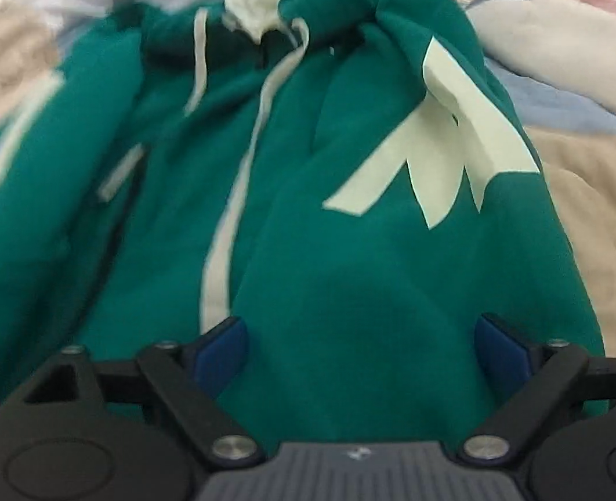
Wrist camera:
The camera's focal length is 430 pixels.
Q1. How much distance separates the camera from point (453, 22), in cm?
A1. 32.4cm

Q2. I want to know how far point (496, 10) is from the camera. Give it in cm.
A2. 40.6cm

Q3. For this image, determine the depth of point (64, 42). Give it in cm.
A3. 58.2cm

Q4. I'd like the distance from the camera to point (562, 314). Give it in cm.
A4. 12.6cm

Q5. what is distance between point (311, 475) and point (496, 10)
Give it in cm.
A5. 51.5cm

